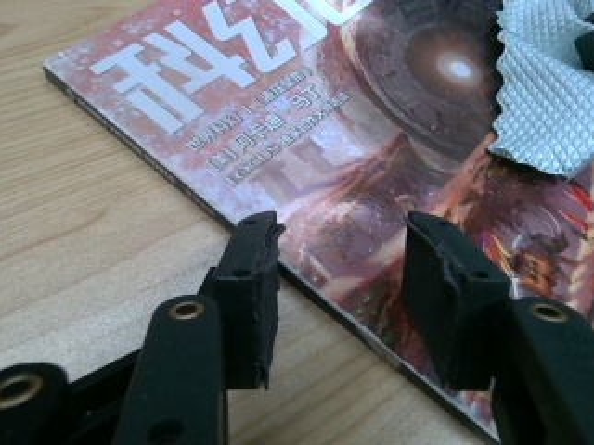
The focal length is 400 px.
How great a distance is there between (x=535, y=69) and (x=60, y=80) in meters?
0.176

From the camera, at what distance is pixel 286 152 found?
0.445ft

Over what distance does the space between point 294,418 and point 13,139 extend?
0.115 meters

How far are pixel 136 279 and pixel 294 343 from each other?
0.044 metres

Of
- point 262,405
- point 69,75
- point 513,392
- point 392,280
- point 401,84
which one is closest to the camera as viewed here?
point 513,392

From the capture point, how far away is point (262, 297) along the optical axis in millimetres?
75

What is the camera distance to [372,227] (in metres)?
0.123

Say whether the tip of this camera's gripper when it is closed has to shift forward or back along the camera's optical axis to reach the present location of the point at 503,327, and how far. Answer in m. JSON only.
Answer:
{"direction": "back", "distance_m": 0.045}

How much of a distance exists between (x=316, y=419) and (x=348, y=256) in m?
0.044

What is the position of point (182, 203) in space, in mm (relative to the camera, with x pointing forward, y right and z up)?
(120, -34, 6)

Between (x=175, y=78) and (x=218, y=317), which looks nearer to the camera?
(x=218, y=317)

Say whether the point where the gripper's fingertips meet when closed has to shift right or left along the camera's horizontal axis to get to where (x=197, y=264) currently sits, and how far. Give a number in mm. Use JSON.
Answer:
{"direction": "left", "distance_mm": 38}

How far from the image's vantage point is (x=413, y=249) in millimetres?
91

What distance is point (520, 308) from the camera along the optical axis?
66 millimetres

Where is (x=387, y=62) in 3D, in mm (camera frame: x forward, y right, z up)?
(161, 36, 65)

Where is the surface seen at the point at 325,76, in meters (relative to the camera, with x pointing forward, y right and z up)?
(0.156, 0.011, 0.056)

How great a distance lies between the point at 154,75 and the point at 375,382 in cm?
12.3

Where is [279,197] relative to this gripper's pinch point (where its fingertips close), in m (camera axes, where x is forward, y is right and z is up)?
(0.012, -0.017, 0.015)

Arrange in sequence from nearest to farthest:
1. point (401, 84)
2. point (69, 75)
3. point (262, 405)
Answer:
point (262, 405) < point (69, 75) < point (401, 84)

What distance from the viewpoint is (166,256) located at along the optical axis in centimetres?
11.0

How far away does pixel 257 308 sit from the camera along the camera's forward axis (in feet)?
0.236

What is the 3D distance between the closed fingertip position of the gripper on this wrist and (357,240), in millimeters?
10

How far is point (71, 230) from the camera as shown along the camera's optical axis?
11.0 cm

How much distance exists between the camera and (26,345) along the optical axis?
93 mm

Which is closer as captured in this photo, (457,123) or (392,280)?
(392,280)
